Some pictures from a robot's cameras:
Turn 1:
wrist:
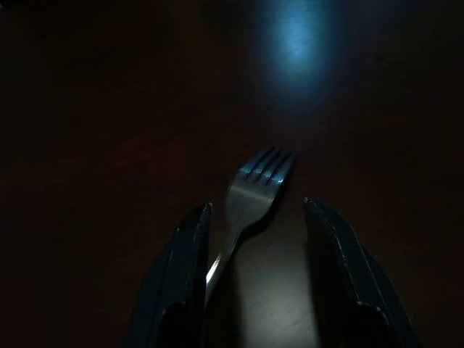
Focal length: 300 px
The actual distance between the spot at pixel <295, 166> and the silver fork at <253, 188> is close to 3.0 centimeters.
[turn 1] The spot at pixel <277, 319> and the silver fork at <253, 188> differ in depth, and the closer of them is the spot at pixel <277, 319>.
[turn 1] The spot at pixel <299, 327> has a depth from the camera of 11.0 centimeters.
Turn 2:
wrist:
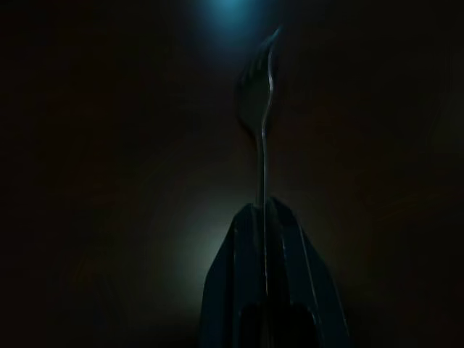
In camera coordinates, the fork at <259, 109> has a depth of 12.5 centimeters.
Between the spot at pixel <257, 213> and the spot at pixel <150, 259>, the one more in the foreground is the spot at pixel <257, 213>.
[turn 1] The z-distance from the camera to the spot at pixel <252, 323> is 11.3 centimeters.
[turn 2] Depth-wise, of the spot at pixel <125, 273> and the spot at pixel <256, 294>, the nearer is the spot at pixel <256, 294>.
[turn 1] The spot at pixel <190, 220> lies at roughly 9.3 centimeters from the camera.
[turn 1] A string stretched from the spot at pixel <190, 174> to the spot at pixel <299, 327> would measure 9.0 centimeters.
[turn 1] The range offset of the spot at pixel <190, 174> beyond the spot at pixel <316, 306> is 4.7 centimeters.
